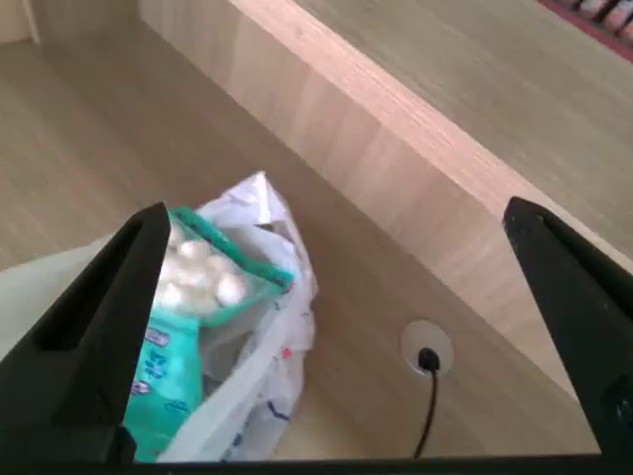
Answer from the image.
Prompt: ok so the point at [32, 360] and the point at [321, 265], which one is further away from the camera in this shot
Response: the point at [321, 265]

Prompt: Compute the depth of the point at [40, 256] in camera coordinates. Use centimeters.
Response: 36 cm

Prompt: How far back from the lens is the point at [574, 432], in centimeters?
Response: 45 cm

